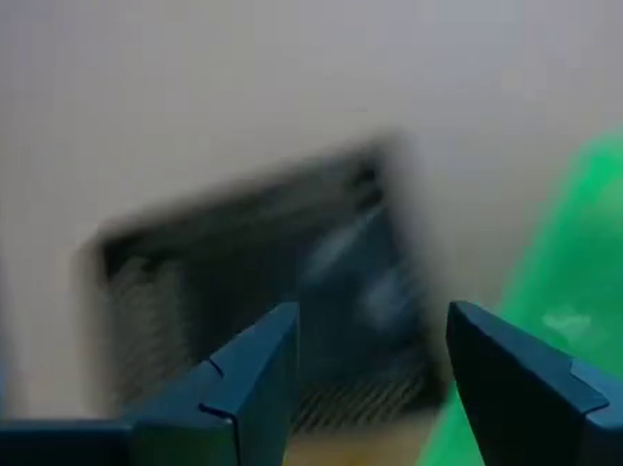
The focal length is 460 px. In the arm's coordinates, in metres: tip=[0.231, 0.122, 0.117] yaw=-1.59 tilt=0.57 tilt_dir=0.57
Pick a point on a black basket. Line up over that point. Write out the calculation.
Black basket: pixel (276, 287)
Where the gripper would land: (449, 315)
Offset right in the picture ≈ -0.095 m
Offset up in the picture ≈ 0.014 m
Picture right, in the arm's axes = (cos(yaw), sin(yaw)) = (cos(-1.59), sin(-1.59)) = (-0.019, -1.000)
Picture up, in the arm's axes = (-sin(yaw), cos(yaw)) = (1.000, -0.019)
Move = offset right × picture right + offset up × picture up = -0.095 × (-0.019, -1.000) + 0.014 × (1.000, -0.019) = (0.016, 0.095) m
Target = tip + move = (0.231, 0.122) + (0.016, 0.095) = (0.247, 0.217) m
Length of the move = √(0.016² + 0.095²) = 0.096 m
Lined up before moving (within 0.02 m)? 0.096 ≥ 0.02, so no
